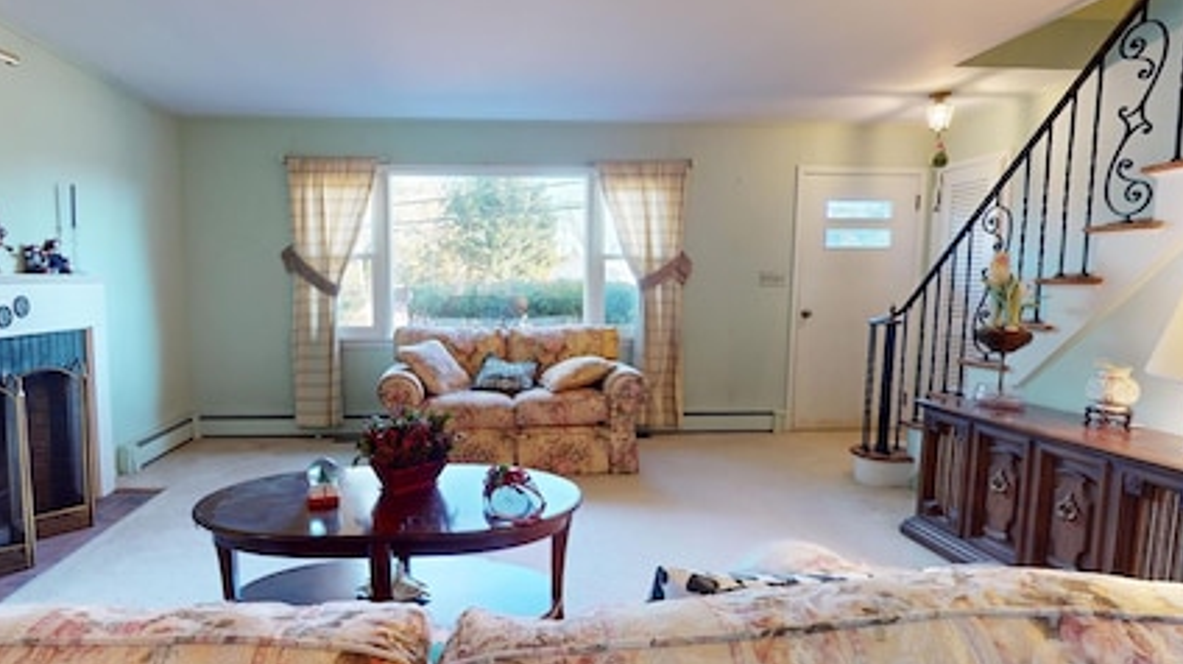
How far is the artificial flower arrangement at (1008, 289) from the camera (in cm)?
309.0
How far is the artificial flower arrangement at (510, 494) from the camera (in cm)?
227.3
